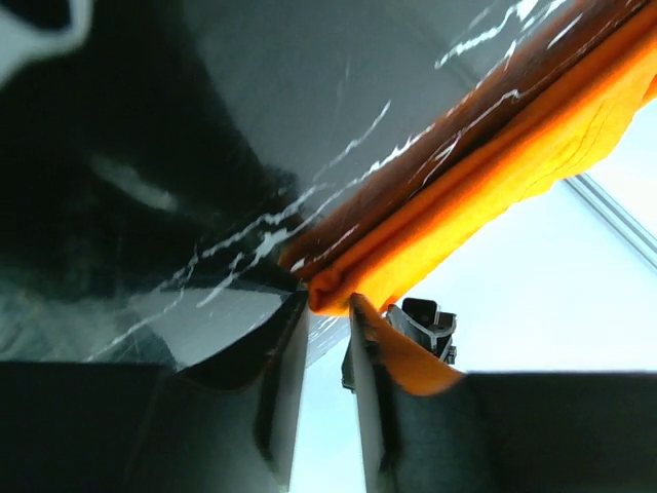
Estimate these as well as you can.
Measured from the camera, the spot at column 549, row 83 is 14 centimeters away.
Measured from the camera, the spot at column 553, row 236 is 77 centimeters away.
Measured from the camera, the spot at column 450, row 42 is 7 centimeters away.
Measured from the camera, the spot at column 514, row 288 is 76 centimeters away.
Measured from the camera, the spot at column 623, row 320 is 72 centimeters away.
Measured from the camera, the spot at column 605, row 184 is 74 centimeters away.
